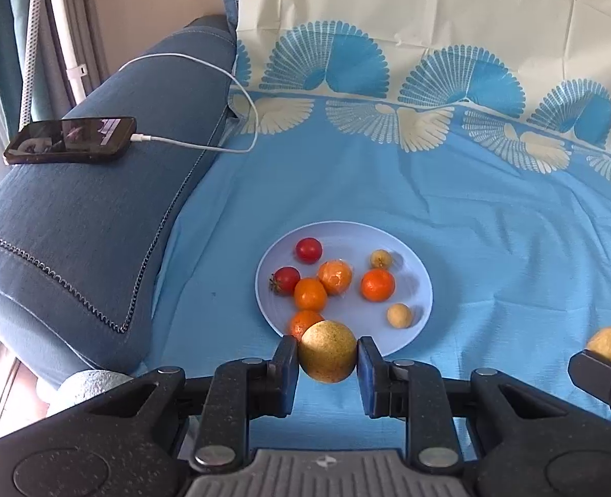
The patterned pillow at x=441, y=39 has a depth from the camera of twenty-six inches.
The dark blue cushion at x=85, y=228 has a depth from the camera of twelve inches.
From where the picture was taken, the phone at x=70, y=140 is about fourteen inches away.
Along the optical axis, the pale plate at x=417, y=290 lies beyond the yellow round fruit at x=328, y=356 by eleven inches.
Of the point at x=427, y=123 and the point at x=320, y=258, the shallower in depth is the point at x=320, y=258.
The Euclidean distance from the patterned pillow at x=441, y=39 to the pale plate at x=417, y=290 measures twenty-two inches.
